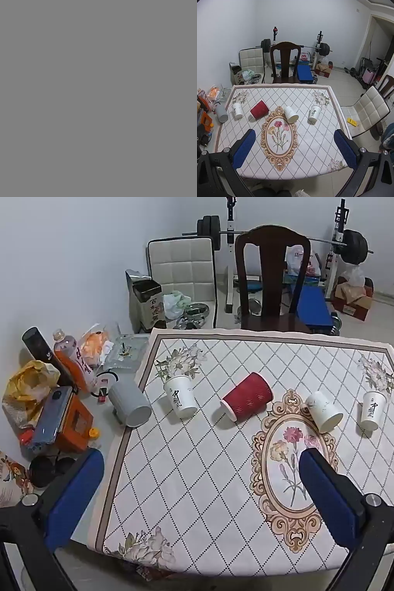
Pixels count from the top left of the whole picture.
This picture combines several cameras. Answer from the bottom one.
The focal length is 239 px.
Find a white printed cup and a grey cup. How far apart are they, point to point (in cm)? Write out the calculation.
White printed cup: pixel (181, 397), depth ~ 55.5 cm
Grey cup: pixel (129, 403), depth ~ 53.3 cm
Gap in the image plane ~ 11.9 cm
Depth gap = 55.5 - 53.3 = 2.2 cm
Total distance = sqrt(gap in the image plane**2 + depth gap**2) = sqrt(11.9**2 + 2.2**2) = 12.1 cm
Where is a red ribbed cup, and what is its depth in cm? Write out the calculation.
Location: (247, 397)
Opposite edges: (228, 416), (267, 383)
Size in pixels = sqrt((267 - 228)**2 + (416 - 383)**2) = 51 px
Physical size ~ 11.6 cm
Depth = focal length * physical size / size in pixels = 239 * 11.6 / 51 = 54.4 cm
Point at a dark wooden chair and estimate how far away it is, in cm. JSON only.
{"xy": [270, 276], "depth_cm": 116.5}
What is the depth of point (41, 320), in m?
0.571
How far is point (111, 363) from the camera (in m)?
0.712
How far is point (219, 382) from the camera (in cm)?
64.1
